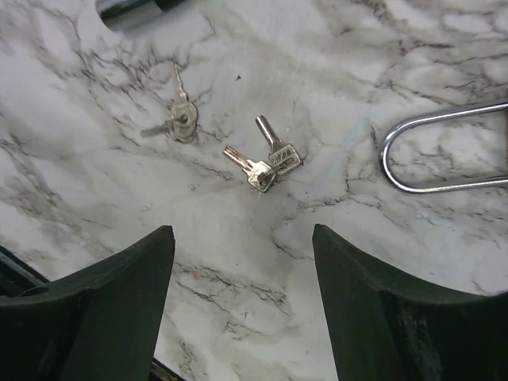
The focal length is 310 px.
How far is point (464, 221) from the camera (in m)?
0.185
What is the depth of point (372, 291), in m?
0.074
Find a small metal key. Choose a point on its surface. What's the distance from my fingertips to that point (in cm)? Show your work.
Where the fingertips would meet: at (243, 233), depth ≈ 14.9 cm
Small metal key: at (262, 176), depth ≈ 21.1 cm
Ahead = object depth - fingertip depth = 21.1 - 14.9 = 6.2 cm
Right of the fingertips ≈ 1.0 cm
Down from the fingertips ≈ -3.0 cm
Straight-line distance = √(ahead² + right² + down²) = √(6.2² + 1.0² + (-3.0)²) = 7.0 cm
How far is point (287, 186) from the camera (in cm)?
20.9
